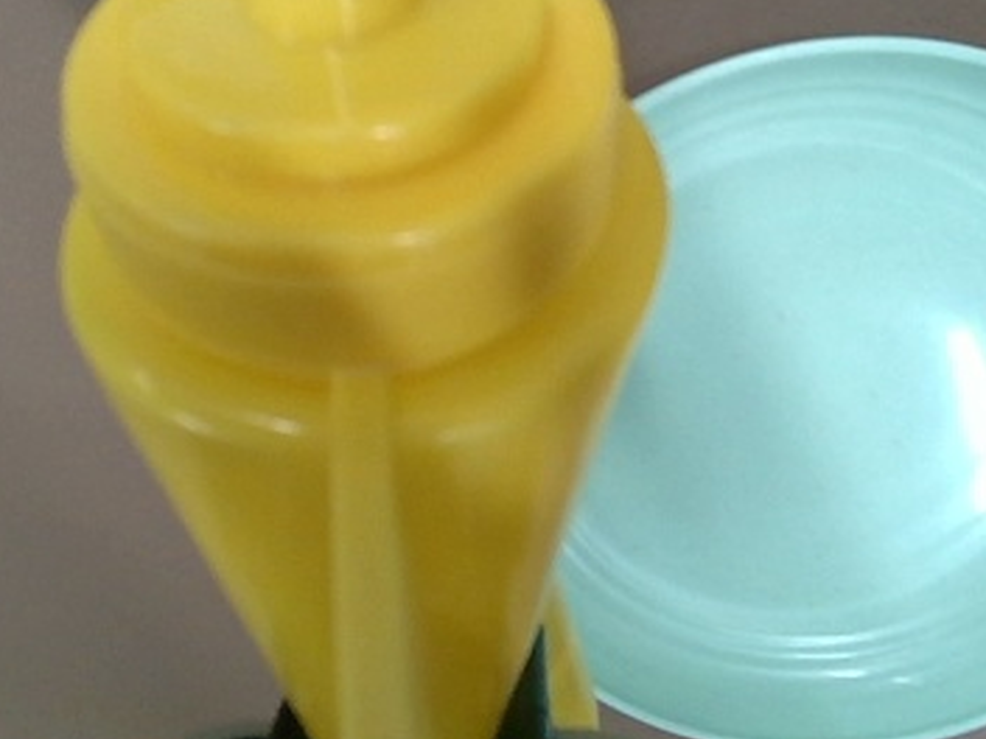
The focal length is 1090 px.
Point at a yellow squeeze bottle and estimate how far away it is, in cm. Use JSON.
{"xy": [365, 239], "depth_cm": 7.2}
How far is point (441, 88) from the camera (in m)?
0.072
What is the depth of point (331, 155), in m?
0.071
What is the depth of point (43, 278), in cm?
29.5
